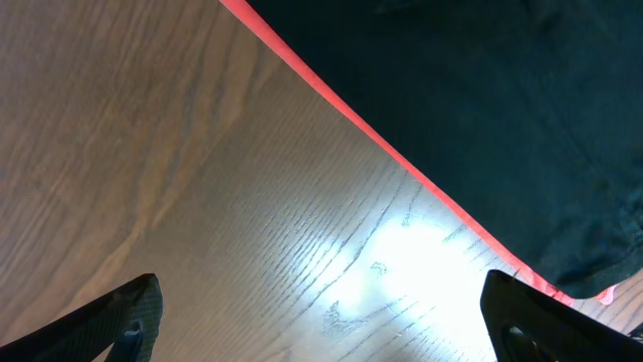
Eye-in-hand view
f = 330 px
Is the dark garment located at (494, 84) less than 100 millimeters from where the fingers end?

No

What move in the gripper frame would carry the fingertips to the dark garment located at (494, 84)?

141 millimeters to the right, 32 millimeters up, 199 millimeters forward

